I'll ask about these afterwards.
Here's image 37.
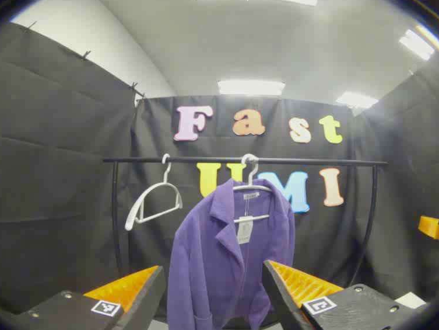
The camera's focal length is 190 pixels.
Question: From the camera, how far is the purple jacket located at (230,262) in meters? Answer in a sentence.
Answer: The z-distance from the camera to the purple jacket located at (230,262) is 0.42 m.

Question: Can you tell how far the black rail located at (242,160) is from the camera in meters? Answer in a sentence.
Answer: From the lens, the black rail located at (242,160) is about 0.52 m away.

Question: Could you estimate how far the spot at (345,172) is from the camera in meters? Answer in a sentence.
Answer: The distance from the camera to the spot at (345,172) is 1.21 m.

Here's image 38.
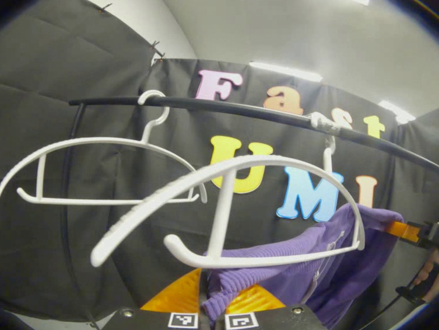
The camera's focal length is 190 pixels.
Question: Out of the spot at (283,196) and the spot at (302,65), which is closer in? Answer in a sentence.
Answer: Between the spot at (283,196) and the spot at (302,65), the lens is nearest to the spot at (283,196).

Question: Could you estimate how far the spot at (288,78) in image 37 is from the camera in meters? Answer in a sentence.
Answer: Measured from the camera, the spot at (288,78) in image 37 is 2.99 m away.

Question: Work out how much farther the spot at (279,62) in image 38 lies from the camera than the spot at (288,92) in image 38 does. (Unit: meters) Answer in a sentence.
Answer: From the camera, the spot at (279,62) in image 38 is more distant than the spot at (288,92) in image 38 by 1.55 m.

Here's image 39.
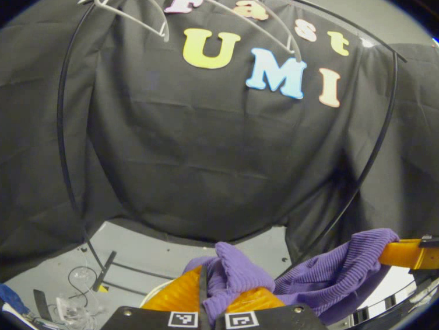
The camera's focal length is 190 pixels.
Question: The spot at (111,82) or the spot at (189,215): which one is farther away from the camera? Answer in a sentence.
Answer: Of the spot at (111,82) and the spot at (189,215), the one with the larger depth is the spot at (189,215).

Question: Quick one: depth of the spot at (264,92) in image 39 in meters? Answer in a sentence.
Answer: The distance from the camera to the spot at (264,92) in image 39 is 0.97 m.

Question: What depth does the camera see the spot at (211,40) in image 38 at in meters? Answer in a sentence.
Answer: Judging by eye, the spot at (211,40) in image 38 is 2.35 m from the camera.

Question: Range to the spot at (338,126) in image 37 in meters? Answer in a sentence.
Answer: From the lens, the spot at (338,126) in image 37 is about 1.36 m away.

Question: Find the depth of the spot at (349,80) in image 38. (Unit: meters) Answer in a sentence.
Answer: The distance between the lens and the spot at (349,80) in image 38 is 2.32 m.

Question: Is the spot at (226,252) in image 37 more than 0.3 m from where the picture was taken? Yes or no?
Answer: yes

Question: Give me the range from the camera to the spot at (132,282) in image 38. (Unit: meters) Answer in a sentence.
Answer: The spot at (132,282) in image 38 sits 0.79 m from the camera.

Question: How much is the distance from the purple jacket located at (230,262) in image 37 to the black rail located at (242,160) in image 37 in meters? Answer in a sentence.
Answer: The actual distance between the purple jacket located at (230,262) in image 37 and the black rail located at (242,160) in image 37 is close to 0.32 m.

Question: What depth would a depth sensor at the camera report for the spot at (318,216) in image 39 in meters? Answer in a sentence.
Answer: The spot at (318,216) in image 39 appears at a camera distance of 1.17 m.

